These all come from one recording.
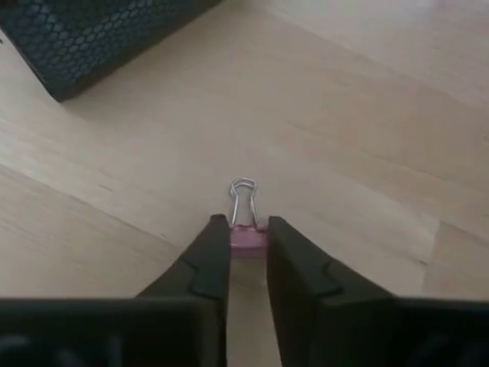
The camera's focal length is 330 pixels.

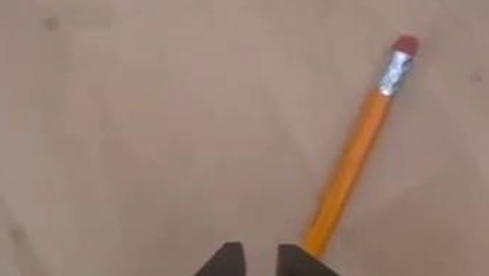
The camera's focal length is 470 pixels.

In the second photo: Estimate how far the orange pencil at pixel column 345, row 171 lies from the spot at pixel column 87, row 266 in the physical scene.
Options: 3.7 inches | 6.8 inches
3.7 inches
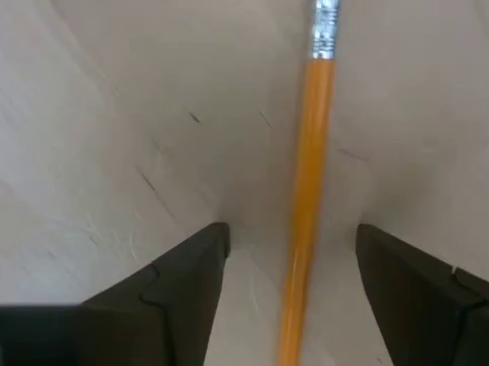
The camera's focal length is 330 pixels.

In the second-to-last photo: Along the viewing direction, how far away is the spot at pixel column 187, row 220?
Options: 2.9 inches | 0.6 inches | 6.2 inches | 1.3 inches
6.2 inches
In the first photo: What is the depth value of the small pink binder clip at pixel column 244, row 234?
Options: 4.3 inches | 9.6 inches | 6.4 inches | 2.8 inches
4.3 inches
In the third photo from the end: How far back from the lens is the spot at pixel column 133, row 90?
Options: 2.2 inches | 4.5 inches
4.5 inches
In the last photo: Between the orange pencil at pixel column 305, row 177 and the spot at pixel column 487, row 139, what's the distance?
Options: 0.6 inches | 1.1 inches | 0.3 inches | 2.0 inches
2.0 inches
